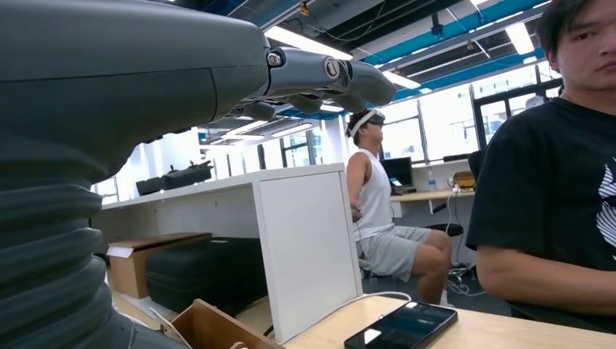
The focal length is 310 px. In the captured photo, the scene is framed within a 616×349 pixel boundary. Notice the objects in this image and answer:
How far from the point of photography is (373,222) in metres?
1.480

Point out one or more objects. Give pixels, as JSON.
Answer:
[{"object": "person", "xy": [559, 197]}, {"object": "white cabinet", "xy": [305, 248]}]

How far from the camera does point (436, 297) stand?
51.19 inches

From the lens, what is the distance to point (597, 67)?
0.513 meters
